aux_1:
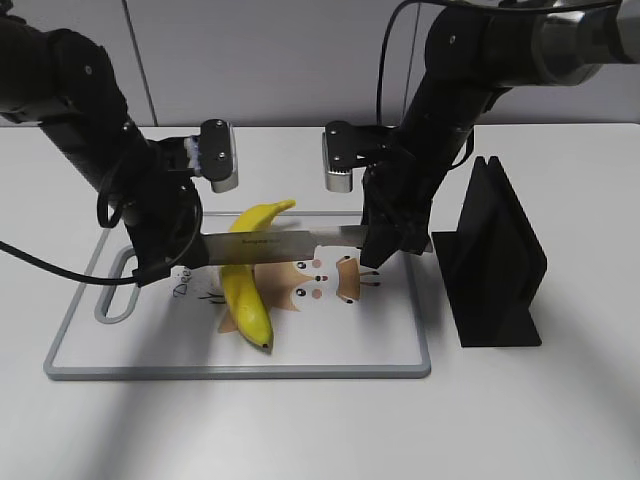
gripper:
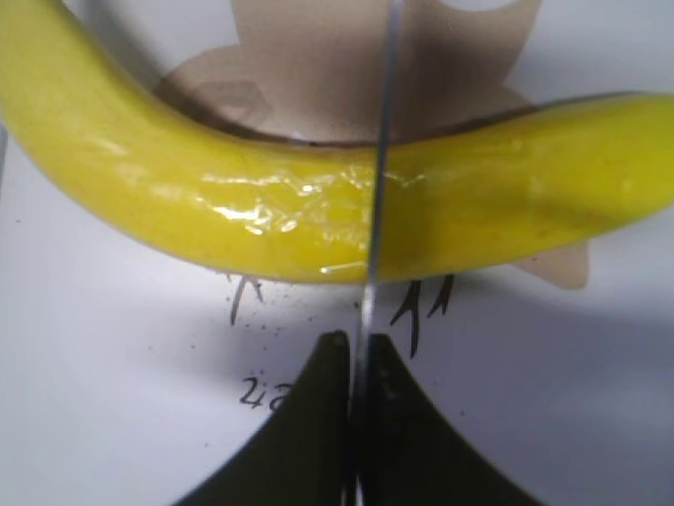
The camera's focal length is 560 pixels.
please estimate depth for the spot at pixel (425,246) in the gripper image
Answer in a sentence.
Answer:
The spot at pixel (425,246) in the gripper image appears at a camera distance of 13.3 centimeters.
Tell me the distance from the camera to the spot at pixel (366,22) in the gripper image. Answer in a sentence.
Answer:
The image puts the spot at pixel (366,22) in the gripper image at a depth of 16.4 centimeters.
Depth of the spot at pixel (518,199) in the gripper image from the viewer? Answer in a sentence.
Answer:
The camera sees the spot at pixel (518,199) in the gripper image at a depth of 12.9 centimeters.
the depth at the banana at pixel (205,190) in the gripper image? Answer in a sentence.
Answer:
The banana at pixel (205,190) in the gripper image lies at roughly 13.1 centimeters from the camera.
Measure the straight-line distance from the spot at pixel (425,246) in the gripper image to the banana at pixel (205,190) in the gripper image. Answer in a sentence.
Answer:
The banana at pixel (205,190) in the gripper image lies at a distance from the spot at pixel (425,246) in the gripper image of about 5.4 centimeters.
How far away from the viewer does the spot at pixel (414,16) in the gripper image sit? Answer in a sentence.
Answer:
Looking through the camera, the spot at pixel (414,16) in the gripper image is about 16.3 centimeters away.
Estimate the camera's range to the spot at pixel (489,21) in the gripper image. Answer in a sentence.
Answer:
The depth at the spot at pixel (489,21) in the gripper image is 16.1 centimeters.
